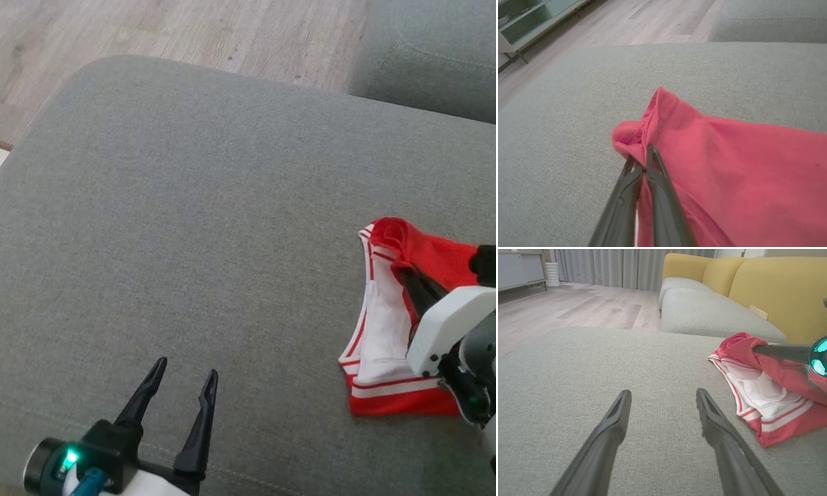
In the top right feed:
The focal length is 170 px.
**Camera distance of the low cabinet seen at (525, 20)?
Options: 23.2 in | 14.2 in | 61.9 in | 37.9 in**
61.9 in

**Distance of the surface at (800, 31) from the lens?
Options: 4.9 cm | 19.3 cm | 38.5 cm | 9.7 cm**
38.5 cm

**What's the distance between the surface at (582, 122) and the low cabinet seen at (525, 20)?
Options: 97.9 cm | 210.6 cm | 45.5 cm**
210.6 cm

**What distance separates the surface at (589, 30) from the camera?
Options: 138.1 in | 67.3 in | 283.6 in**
67.3 in

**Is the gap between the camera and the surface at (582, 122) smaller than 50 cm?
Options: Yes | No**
Yes

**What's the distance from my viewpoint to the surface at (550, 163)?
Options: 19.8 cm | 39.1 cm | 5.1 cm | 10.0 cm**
19.8 cm

